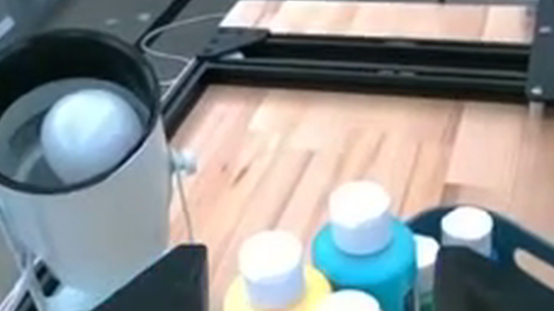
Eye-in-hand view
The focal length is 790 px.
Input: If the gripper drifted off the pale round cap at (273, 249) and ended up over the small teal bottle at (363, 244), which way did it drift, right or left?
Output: Right
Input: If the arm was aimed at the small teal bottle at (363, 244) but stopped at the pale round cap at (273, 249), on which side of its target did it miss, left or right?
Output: Left
